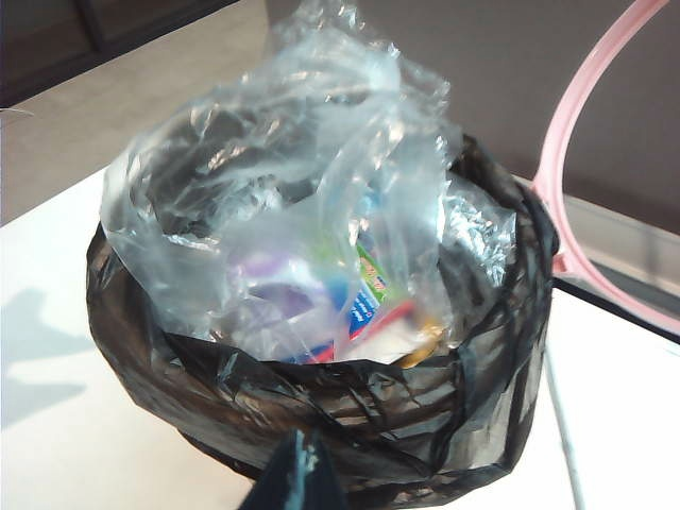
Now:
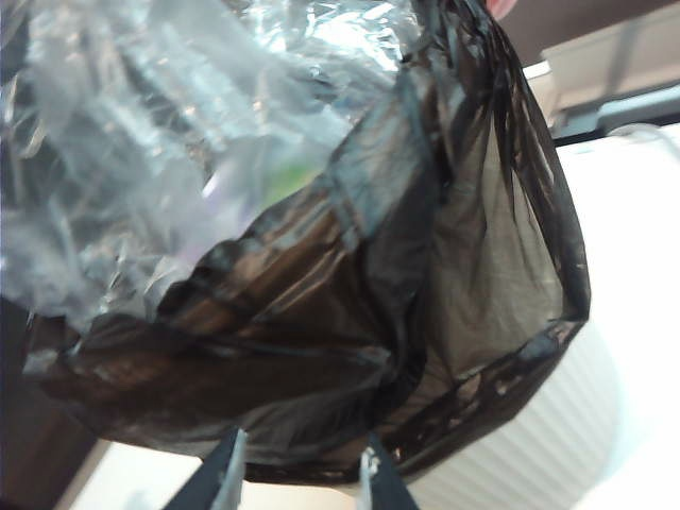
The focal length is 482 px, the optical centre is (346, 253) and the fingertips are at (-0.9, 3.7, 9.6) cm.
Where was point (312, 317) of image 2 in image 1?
[413, 446]
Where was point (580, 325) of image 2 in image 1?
[505, 471]
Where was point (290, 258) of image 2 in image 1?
[421, 410]
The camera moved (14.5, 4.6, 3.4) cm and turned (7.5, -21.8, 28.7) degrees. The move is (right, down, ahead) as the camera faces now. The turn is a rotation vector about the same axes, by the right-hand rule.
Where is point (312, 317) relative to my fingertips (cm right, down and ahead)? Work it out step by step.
Same point in image 1: (413, 446)
Lens distortion: small
Corrected for the turn = (413, 446) rotated by (-7.5, 21.8, -28.7) degrees = (758, 442)
Disparity in x = 758 - 312 = 446 px
Pixels from centre = 758 - 346 = 412 px
Depth = (focal length · move right - pixels from centre · move ahead) / disparity = (482 · 14.5 - 412 · 3.4) / 446 = (6989 - 1400.8) / 446 = 5588.2 / 446 = 12.5 cm
Right of the camera = (x - centre x) · depth / focal length = (312 - 346) · 12.5 / 482 = -0.9 cm
Down from the camera = (y - centre y) · depth / focal length = (317 - 253) · 12.5 / 482 = 1.7 cm
From the fingertips = (right, down, depth) - fingertips = (-0.9, 1.7, 12.5) - (-0.9, 3.7, 9.6) = (0.0, -2.0, 2.9) cm
If I closed now, would that point be between the fingertips? no
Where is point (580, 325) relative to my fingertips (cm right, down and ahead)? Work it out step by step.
Same point in image 1: (505, 471)
Lens distortion: small
Corrected for the turn = (505, 471) rotated by (-7.5, 21.8, -28.7) degrees = (919, 429)
Disparity in x = 919 - 580 = 339 px
Pixels from centre = 919 - 346 = 573 px
Depth = (focal length · move right - pixels from centre · move ahead) / disparity = (482 · 14.5 - 573 · 3.4) / 339 = (6989 - 1948.2) / 339 = 5040.8 / 339 = 14.9 cm
Right of the camera = (x - centre x) · depth / focal length = (580 - 346) · 14.9 / 482 = 7.2 cm
Down from the camera = (y - centre y) · depth / focal length = (325 - 253) · 14.9 / 482 = 2.2 cm
From the fingertips = (right, down, depth) - fingertips = (7.2, 2.2, 14.9) - (-0.9, 3.7, 9.6) = (8.1, -1.5, 5.3) cm
If I closed now, would that point be between the fingertips? no
